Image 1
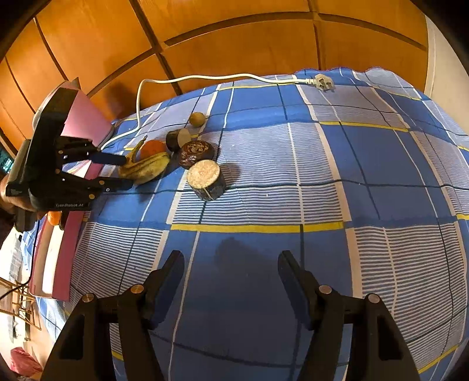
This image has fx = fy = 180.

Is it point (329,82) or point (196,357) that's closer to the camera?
point (196,357)
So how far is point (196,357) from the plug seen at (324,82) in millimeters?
422 mm
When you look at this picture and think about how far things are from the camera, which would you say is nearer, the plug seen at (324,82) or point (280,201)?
point (280,201)
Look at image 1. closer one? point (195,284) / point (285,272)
point (285,272)
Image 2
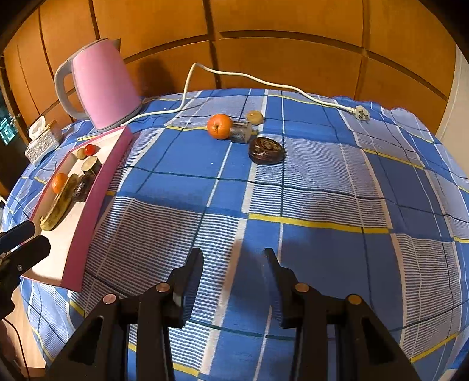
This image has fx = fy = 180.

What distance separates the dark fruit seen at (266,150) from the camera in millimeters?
218 mm
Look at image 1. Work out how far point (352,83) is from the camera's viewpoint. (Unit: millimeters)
252 mm
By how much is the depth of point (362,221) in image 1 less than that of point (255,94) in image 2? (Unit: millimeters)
252 mm
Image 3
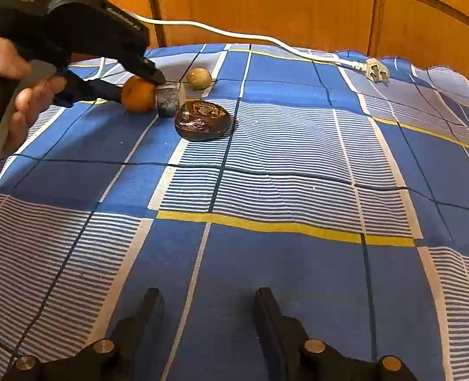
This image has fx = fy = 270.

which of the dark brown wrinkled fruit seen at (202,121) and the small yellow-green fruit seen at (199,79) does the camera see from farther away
the small yellow-green fruit
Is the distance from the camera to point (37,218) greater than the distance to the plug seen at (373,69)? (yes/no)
no
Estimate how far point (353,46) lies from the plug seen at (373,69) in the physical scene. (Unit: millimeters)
124 mm
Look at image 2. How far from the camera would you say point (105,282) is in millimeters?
131 mm
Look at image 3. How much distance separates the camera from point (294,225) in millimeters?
153 mm
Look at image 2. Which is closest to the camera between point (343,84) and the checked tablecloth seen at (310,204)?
the checked tablecloth seen at (310,204)
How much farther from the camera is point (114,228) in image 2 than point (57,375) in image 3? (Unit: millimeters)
121 mm
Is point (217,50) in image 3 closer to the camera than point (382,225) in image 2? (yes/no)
no
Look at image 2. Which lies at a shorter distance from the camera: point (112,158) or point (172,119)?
point (112,158)
